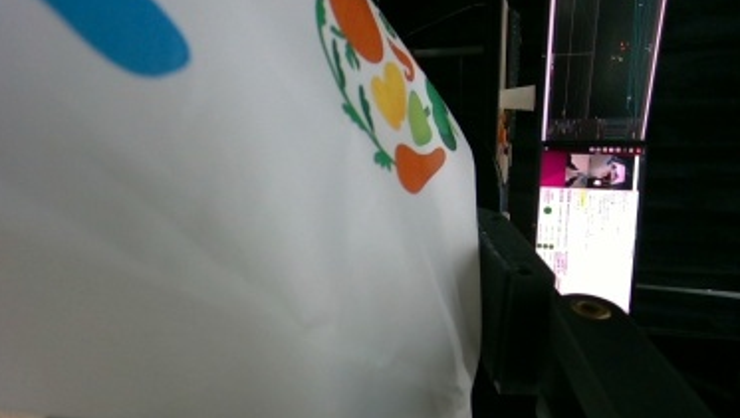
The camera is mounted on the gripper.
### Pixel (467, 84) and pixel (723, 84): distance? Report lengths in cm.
They're about 172.3 centimeters apart.

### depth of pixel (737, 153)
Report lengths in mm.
Looks like 2713 millimeters.

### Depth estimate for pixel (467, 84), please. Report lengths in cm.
I'd estimate 230.5 centimeters.

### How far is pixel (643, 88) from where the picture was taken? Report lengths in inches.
Estimated at 99.5 inches.

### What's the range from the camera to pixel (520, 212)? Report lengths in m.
Depth: 2.777 meters.

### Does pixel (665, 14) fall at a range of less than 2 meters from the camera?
No

